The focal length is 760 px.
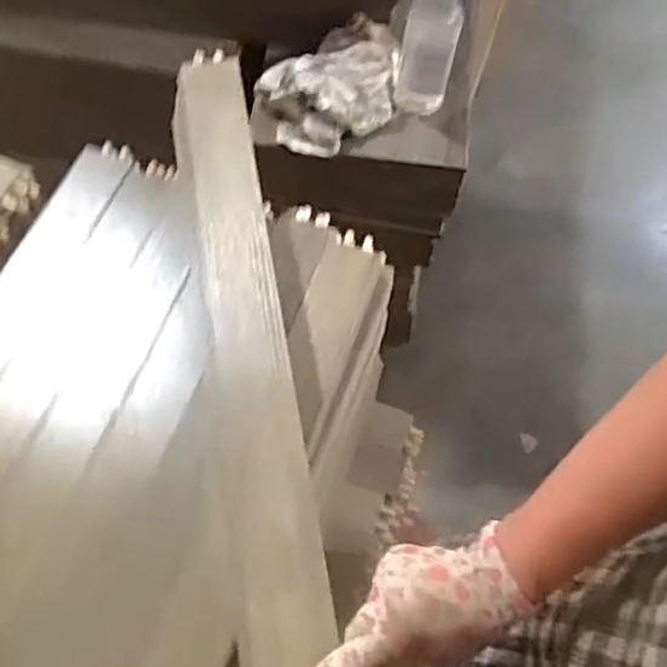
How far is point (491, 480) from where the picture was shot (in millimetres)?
1449

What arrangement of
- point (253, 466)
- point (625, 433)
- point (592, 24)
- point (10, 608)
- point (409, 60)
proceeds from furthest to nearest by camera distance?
point (592, 24)
point (409, 60)
point (253, 466)
point (10, 608)
point (625, 433)

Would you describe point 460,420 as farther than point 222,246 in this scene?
Yes

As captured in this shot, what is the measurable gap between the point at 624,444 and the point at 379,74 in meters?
0.598

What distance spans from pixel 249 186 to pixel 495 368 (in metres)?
0.927

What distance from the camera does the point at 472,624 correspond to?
464 millimetres

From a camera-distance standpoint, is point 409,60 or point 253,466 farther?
point 409,60

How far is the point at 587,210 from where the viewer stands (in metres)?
1.547

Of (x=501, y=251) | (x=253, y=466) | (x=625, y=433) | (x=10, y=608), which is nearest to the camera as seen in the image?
(x=625, y=433)

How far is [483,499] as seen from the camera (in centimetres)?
143.1

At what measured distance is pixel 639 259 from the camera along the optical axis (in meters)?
1.499

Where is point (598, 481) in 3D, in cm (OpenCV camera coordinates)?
(15.4, 8.6, 44.8)

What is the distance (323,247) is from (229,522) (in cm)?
27.9

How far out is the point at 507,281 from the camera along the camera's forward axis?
57.81 inches

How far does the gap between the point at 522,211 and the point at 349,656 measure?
1.185 m

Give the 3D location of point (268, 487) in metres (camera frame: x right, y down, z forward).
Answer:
(-0.056, 0.132, 0.653)

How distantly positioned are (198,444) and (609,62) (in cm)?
164.8

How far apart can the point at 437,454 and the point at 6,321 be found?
36.55 inches

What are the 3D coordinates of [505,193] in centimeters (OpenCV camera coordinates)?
(34.2, -27.8, 152.0)

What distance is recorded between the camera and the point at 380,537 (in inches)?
36.58

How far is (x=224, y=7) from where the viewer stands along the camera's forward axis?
987 millimetres

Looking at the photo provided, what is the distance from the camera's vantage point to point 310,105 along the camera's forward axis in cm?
90.1
